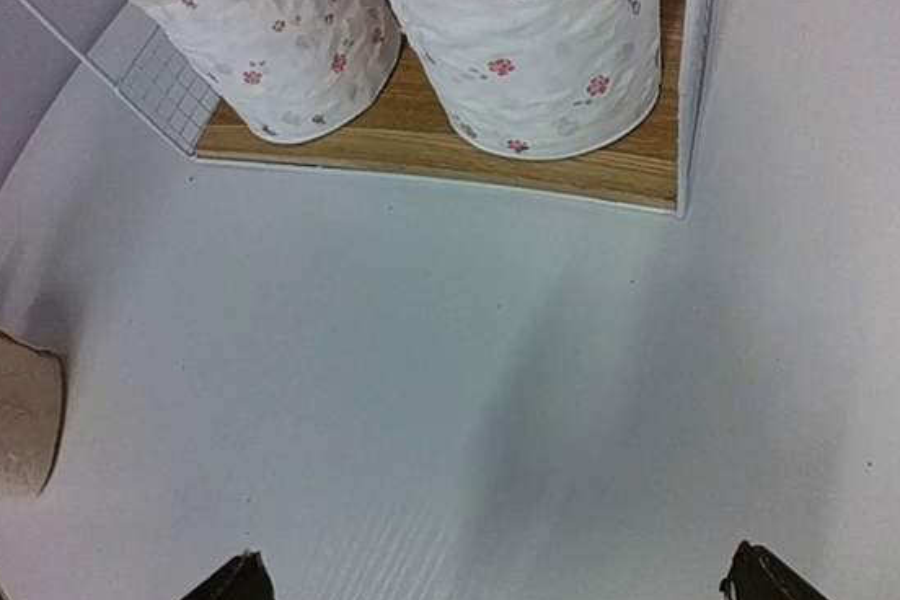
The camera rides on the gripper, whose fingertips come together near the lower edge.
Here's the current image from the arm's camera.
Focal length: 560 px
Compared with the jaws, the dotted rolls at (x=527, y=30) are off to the right.
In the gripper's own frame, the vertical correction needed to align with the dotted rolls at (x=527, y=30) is 9.5 centimeters up.
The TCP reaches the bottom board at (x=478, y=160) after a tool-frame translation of 0.6 centimeters left, 3.7 centimeters up and 19.5 centimeters forward.
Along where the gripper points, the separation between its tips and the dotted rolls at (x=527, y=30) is 12.7 centimeters.
